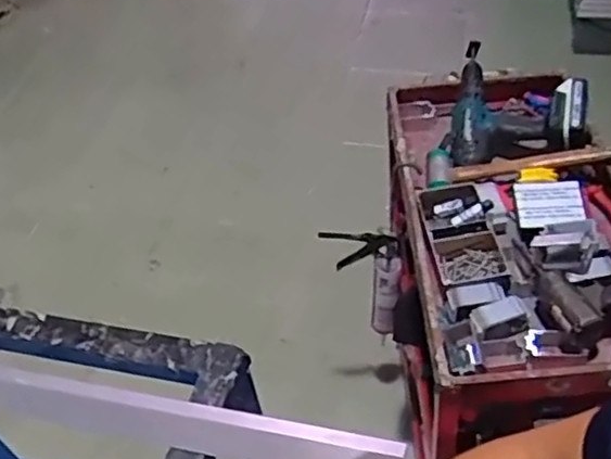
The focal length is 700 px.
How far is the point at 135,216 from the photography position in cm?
208.3

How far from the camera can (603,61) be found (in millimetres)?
2239

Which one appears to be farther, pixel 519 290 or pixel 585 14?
pixel 585 14

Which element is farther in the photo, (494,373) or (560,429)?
(494,373)

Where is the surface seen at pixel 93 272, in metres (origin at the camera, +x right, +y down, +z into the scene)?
(-0.603, 0.125, 2.034)

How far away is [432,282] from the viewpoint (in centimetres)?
102.9

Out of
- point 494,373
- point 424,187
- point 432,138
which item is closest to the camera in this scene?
point 494,373

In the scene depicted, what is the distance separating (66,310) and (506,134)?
138.5 cm

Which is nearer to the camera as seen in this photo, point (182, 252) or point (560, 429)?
point (560, 429)

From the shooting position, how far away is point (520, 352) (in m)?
0.95

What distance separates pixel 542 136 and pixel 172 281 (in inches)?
47.10

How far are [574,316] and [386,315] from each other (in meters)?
0.57

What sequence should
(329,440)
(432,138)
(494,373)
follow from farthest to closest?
1. (432,138)
2. (494,373)
3. (329,440)

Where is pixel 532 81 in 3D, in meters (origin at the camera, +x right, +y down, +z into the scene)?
(0.417, -0.271, 1.274)

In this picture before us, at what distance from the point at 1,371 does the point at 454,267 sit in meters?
0.64

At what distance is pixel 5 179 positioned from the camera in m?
2.32

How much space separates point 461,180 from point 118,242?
119.4 cm

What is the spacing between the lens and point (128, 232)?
6.725 feet

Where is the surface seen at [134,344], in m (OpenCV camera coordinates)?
(-0.212, 0.143, 0.877)

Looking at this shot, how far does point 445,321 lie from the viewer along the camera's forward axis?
3.279 feet

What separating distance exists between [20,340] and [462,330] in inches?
23.00

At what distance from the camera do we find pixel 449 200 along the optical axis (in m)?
1.13

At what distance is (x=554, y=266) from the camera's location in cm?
102.1
